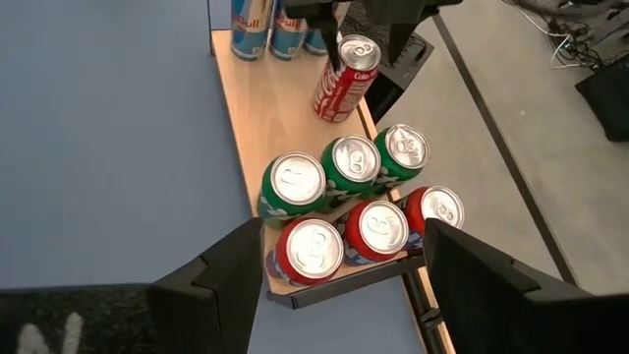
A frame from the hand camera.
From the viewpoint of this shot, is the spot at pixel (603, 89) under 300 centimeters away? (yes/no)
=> yes
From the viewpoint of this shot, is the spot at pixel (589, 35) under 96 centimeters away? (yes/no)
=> no
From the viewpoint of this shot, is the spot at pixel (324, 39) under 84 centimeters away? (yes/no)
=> yes
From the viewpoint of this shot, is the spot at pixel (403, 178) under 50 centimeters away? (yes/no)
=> yes
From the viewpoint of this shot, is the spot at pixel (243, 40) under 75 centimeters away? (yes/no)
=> yes
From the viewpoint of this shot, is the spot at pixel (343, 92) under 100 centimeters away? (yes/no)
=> yes
